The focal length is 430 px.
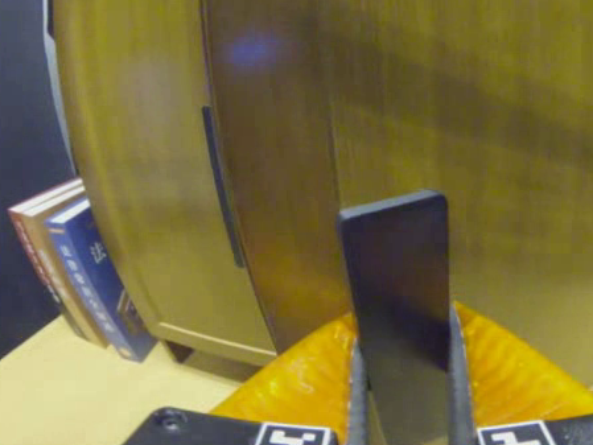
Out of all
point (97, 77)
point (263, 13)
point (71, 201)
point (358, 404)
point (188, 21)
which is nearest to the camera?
point (358, 404)

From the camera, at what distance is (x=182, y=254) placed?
42.6 centimetres

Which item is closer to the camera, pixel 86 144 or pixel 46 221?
pixel 86 144

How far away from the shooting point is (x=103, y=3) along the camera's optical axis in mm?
308

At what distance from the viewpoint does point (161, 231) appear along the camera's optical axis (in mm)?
422

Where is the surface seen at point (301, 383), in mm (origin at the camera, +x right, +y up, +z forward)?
(-1, -49, 106)

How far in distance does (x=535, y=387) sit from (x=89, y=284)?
0.563 m

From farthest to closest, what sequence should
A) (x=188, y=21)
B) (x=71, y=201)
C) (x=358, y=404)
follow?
(x=71, y=201) > (x=188, y=21) > (x=358, y=404)

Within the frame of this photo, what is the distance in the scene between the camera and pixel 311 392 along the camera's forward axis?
0.101 m

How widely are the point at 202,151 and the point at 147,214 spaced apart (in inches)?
4.69

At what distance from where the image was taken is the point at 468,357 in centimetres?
10.8

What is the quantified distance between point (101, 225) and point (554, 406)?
47.8cm

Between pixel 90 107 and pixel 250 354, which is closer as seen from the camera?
pixel 90 107

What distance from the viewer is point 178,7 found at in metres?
0.283

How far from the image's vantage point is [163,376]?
1.936ft

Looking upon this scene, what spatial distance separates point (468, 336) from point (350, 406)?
0.155ft

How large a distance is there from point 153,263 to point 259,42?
0.376m

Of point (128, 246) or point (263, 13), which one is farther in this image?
point (128, 246)

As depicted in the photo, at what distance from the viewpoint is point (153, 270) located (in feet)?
1.524

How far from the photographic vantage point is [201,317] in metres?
0.478

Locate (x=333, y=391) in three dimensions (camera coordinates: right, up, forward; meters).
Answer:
(0.007, -0.050, 0.102)

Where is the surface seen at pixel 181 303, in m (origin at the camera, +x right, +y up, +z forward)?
(-0.137, -0.109, 0.478)

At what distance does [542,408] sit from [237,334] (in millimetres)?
420
